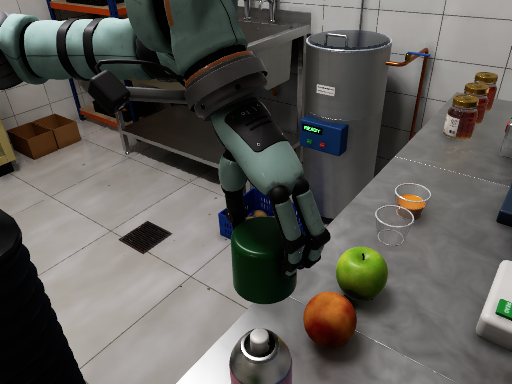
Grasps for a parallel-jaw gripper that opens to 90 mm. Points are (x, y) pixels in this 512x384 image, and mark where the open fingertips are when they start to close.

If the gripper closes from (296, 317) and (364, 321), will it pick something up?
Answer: Yes

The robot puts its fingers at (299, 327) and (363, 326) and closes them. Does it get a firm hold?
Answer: Yes

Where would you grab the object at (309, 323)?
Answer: [[299, 316], [361, 326]]

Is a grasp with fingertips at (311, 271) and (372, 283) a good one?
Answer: No

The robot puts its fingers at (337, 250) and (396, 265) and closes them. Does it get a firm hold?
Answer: No

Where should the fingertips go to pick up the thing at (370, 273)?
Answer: [[330, 268], [393, 279]]

